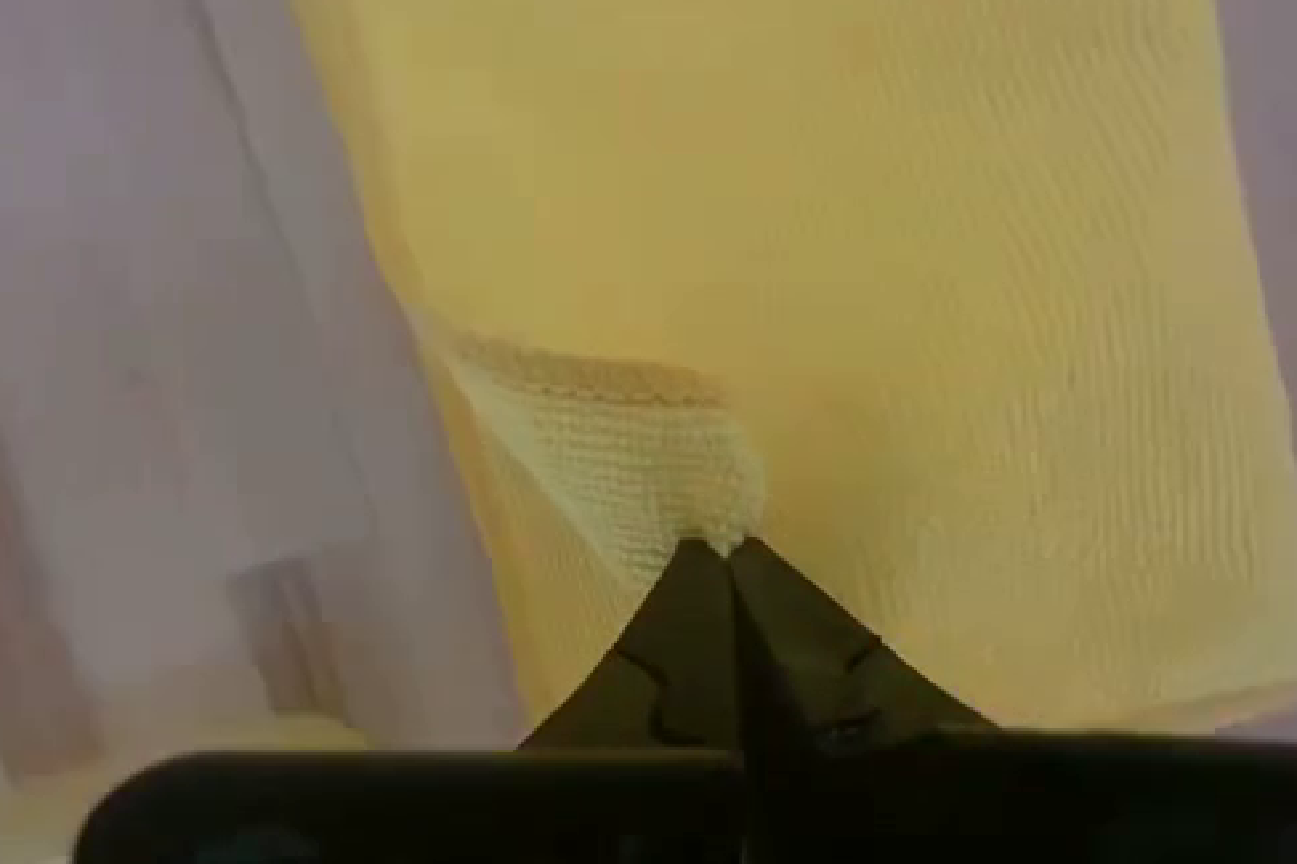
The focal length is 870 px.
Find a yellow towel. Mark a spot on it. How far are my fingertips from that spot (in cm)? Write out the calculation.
Where the fingertips would meet: pixel (705, 573), depth ≈ 10.9 cm
Yellow towel: pixel (806, 221), depth ≈ 15.8 cm
Forward = object depth - fingertip depth = 15.8 - 10.9 = 4.9 cm
Right of the fingertips ≈ 2.3 cm
Down from the fingertips ≈ -5.6 cm
Straight-line distance = √(forward² + right² + down²) = √(4.9² + 2.3² + (-5.6)²) = 7.8 cm
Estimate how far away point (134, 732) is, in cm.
21.6
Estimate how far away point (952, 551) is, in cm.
15.9
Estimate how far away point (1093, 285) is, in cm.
14.8
